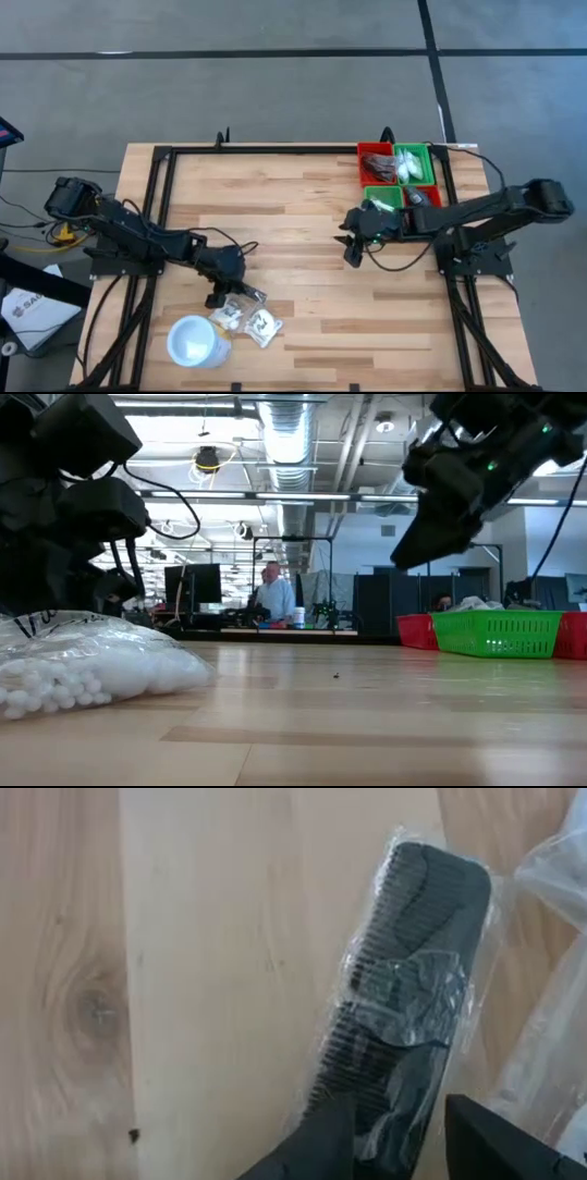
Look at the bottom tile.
Input: Robot, is the dark comb @ (402,981) under 2 in from your finger tips?
Output: yes
